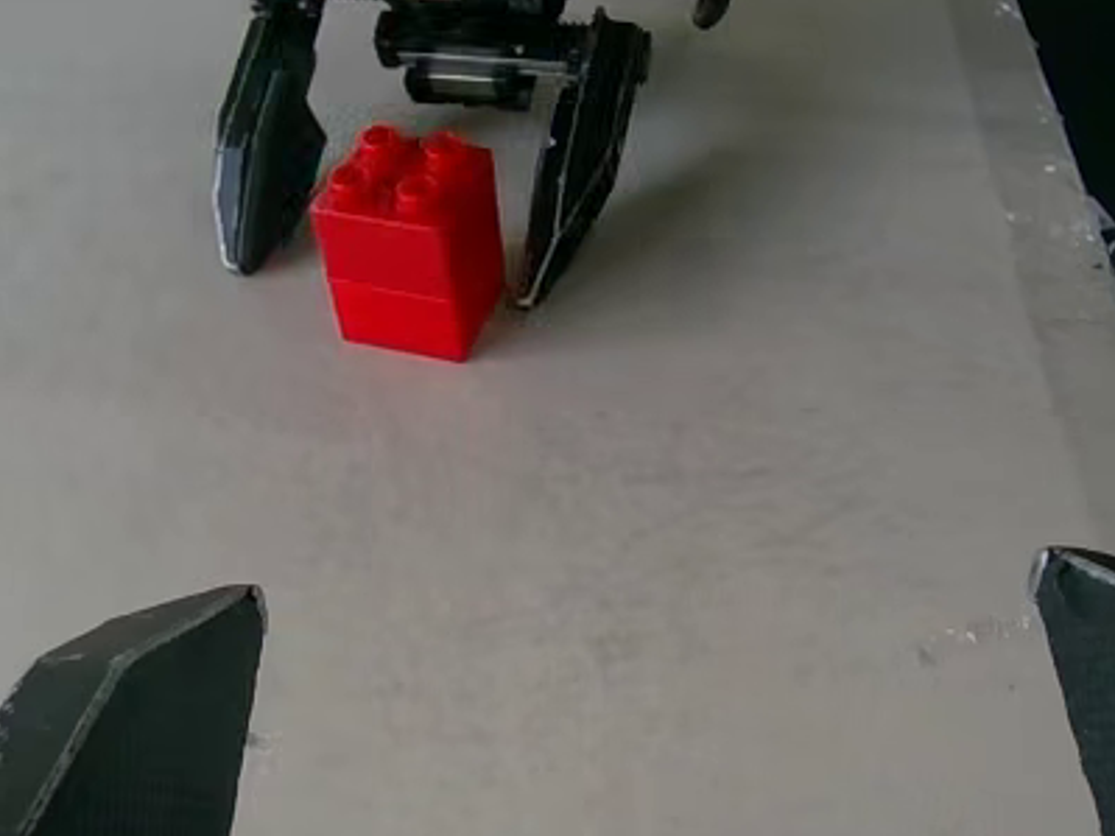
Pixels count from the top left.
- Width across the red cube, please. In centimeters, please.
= 4.3
